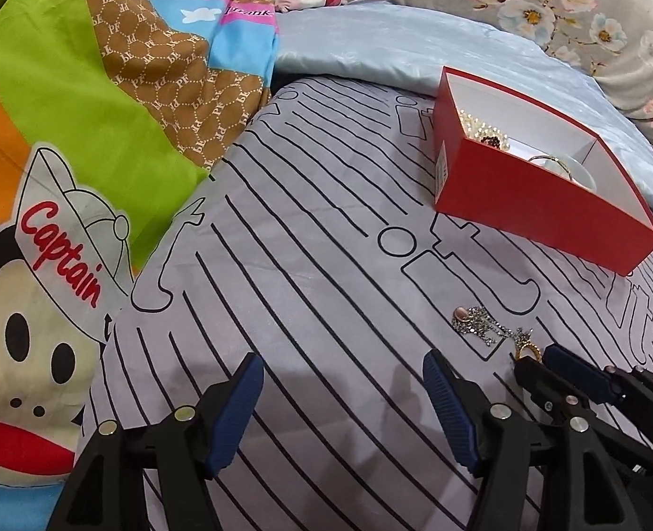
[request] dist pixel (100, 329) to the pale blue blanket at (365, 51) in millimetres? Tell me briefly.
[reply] About 437mm, straight-line.
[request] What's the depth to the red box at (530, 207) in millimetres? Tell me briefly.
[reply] Close to 168mm.
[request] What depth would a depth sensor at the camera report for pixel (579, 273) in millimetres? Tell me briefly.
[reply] Somewhere near 175mm.
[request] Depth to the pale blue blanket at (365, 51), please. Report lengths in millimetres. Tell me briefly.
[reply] Maybe 324mm.
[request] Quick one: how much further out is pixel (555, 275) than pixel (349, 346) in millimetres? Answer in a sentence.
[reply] That's about 28mm.
